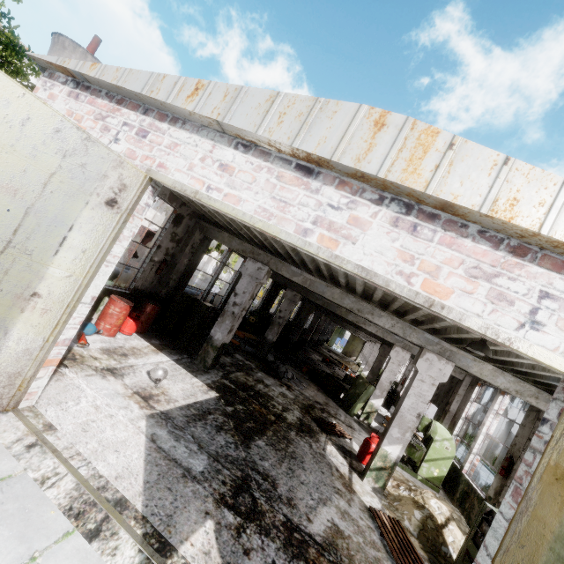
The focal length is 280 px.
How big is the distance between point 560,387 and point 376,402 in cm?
1150

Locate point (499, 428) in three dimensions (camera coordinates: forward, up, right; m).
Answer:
(26.39, -13.73, 20.33)

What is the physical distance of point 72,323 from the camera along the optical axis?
166 inches

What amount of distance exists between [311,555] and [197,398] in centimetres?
401

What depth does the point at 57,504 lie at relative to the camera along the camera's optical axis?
10.7ft

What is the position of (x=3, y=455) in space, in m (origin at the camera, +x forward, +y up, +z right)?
(3.46, -2.13, -3.42)

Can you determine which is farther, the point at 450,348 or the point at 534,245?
the point at 450,348

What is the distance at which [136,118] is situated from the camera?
14.8ft

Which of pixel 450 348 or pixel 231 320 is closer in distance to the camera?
pixel 450 348

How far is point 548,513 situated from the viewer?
7.02ft

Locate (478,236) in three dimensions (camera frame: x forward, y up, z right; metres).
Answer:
(2.96, 0.48, 2.06)

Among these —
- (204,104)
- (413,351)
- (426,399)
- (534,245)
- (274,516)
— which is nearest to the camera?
(534,245)

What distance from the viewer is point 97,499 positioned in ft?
11.2

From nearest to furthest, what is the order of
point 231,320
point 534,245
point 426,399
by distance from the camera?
point 534,245, point 426,399, point 231,320

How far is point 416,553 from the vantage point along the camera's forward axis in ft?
18.3

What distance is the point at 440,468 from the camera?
9.76 m

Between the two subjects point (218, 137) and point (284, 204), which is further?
point (218, 137)

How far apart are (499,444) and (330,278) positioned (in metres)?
28.4

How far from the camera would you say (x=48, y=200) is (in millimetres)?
3439

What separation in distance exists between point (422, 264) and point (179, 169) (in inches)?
138

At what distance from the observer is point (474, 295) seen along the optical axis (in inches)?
113

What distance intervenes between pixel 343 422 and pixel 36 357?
10789mm

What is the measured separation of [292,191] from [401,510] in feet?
26.4
